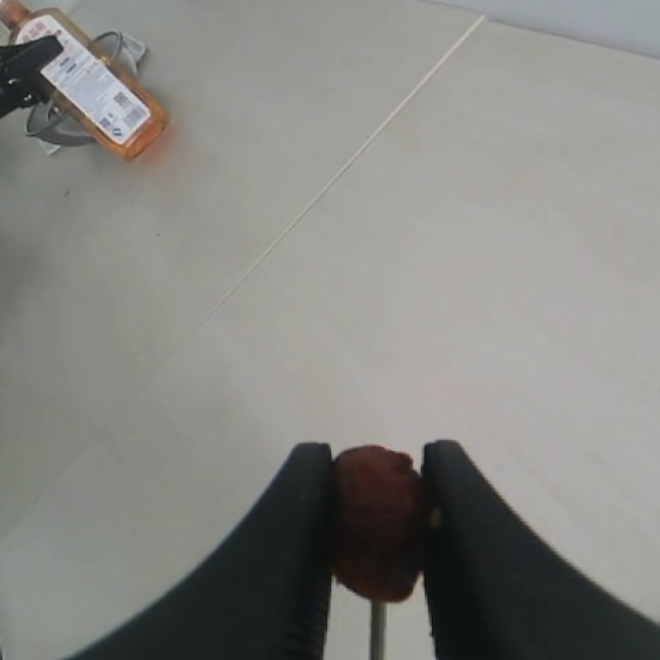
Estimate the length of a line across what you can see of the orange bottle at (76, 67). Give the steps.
Physical size ≈ 9.0 cm
Opposite edges: (51, 96), (96, 46)
Size in the image = √((96 - 51)² + (96 - 46)²) = 67 px
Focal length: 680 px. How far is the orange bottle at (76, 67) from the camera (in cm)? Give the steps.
Distance = focal length · physical size / size in the image = 680 · 9.0 / 67 = 91.3 cm
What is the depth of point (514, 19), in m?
0.627
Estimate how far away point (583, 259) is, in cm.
44.8
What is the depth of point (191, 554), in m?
0.511
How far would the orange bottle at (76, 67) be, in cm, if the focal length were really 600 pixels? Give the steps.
Distance = focal length · physical size / size in the image = 600 · 9.0 / 67 = 80.6 cm
